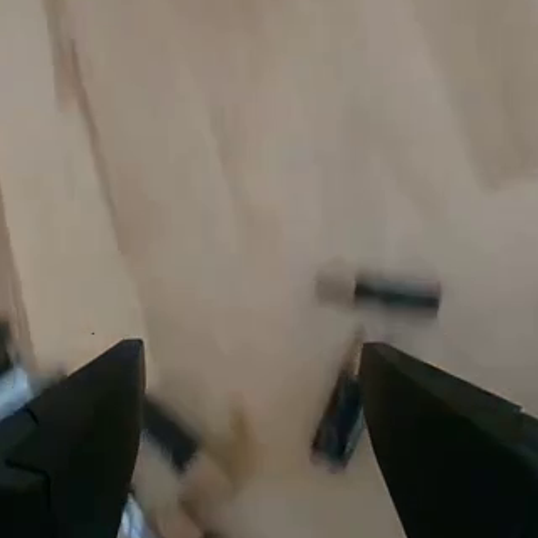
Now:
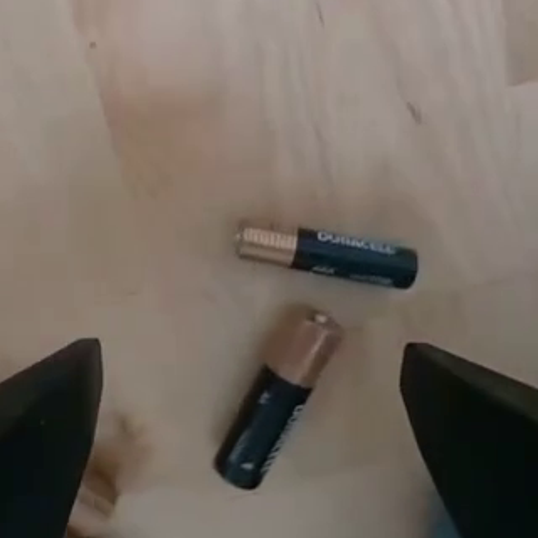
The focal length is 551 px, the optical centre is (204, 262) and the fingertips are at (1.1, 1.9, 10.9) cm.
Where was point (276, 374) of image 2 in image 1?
[351, 380]
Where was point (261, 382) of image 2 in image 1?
[340, 387]
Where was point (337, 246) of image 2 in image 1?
[382, 281]
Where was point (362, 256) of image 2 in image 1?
[399, 289]
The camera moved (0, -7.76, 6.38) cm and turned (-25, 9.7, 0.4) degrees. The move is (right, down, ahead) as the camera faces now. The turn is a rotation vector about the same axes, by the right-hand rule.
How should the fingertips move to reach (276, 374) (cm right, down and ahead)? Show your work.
Same point in image 1: (351, 380)
Lens distortion: small
With the camera's turn undone = (351, 380) rotated by (25, -9.7, -0.4) degrees = (253, 135)
Shift in y = 135 − 374 = -239 px
Pixels from centre = 135 − 262 = -127 px
Depth = (focal length × move down − pixels from centre × move ahead) / shift = (551 × (-7.76) − (-127) × 6.38) / (-239) = (-4275.76 − (-810.26)) / (-239) = -3465.5 / (-239) = 14.5 cm
Right of the camera = (x − centre x) × depth / focal length = (276 − 204) × 14.5 / 551 = 1.9 cm
Down from the camera = (y − centre y) × depth / focal length = (374 − 262) × 14.5 / 551 = 2.9 cm
Offset = (right, down, depth) − fingertips = (1.9, 2.9, 14.5) − (1.1, 1.9, 10.9) = (0.8, 1.0, 3.6) cm
Would the fingertips close on that exact spot? no
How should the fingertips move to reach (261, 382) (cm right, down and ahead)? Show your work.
Same point in image 1: (340, 387)
Lens distortion: small
With the camera's turn undone = (340, 387) rotated by (25, -9.7, -0.4) degrees = (243, 141)
Shift in y = 141 − 382 = -241 px
Pixels from centre = 141 − 262 = -121 px
Depth = (focal length × move down − pixels from centre × move ahead) / shift = (551 × (-7.76) − (-121) × 6.38) / (-241) = (-4275.76 − (-771.98)) / (-241) = -3503.78 / (-241) = 14.5 cm
Right of the camera = (x − centre x) × depth / focal length = (261 − 204) × 14.5 / 551 = 1.5 cm
Down from the camera = (y − centre y) × depth / focal length = (382 − 262) × 14.5 / 551 = 3.2 cm
Offset = (right, down, depth) − fingertips = (1.5, 3.2, 14.5) − (1.1, 1.9, 10.9) = (0.4, 1.3, 3.6) cm
Would the fingertips close on that exact spot? no
